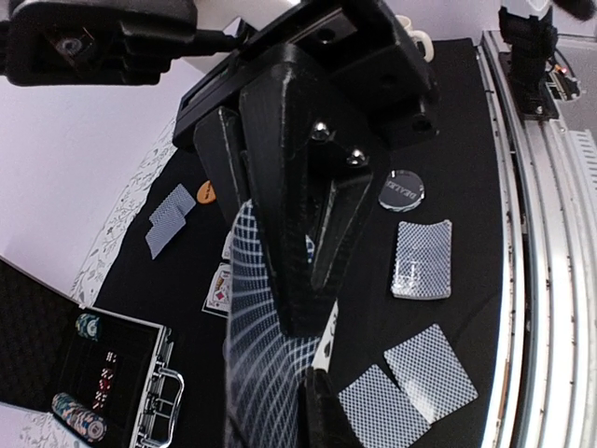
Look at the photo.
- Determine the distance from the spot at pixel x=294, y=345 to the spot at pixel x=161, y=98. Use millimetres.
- ~798 millimetres
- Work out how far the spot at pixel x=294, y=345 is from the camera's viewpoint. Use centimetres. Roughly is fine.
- ~9 centimetres
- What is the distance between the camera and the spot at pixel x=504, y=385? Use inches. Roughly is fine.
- ~9 inches
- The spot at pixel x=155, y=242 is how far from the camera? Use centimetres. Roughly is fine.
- ~49 centimetres
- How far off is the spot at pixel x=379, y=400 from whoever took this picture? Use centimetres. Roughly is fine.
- ~26 centimetres
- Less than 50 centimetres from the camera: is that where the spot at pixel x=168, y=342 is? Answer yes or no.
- yes
